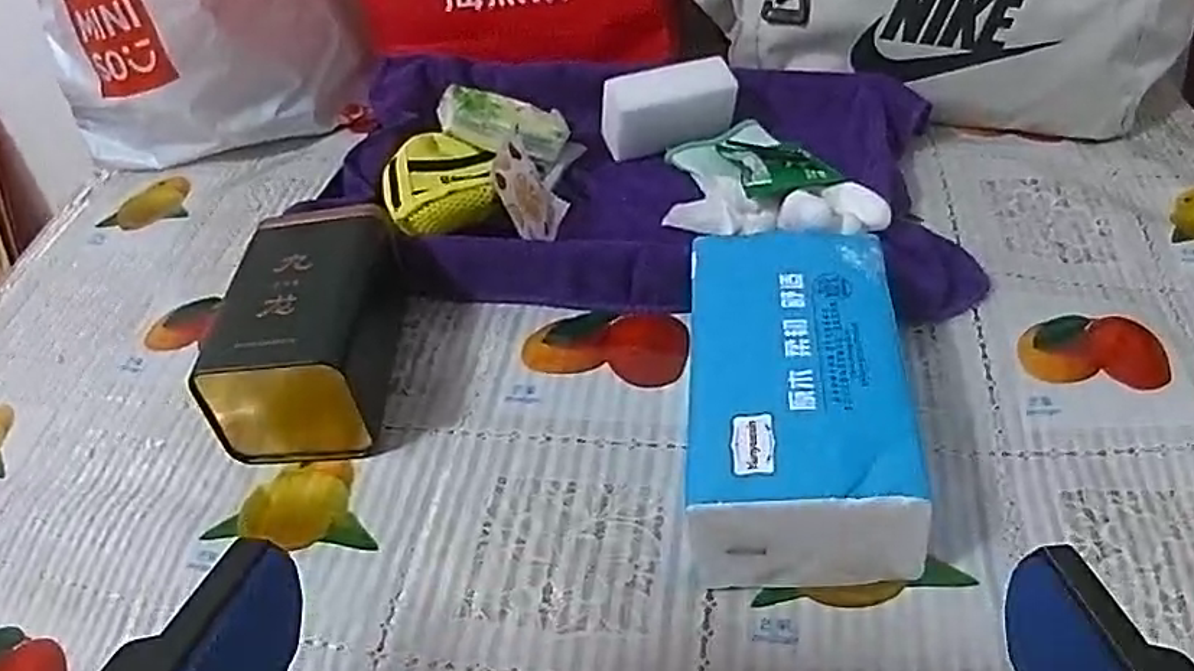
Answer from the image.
- Trimming the picture strip by strip from its top, does the blue tissue pack survive longer than the white sponge block @ (656, 110)?
- yes
- Towing the blue tissue pack and the white sponge block @ (656, 110) away from the lens together, is the white sponge block @ (656, 110) the trailing one?
- no
- Would the blue tissue pack need a longer hook than the white sponge block @ (656, 110) to pull it in to the camera?
- no
- Would you be wrong to say the blue tissue pack is in neither the centre nor the right of the picture?
- yes
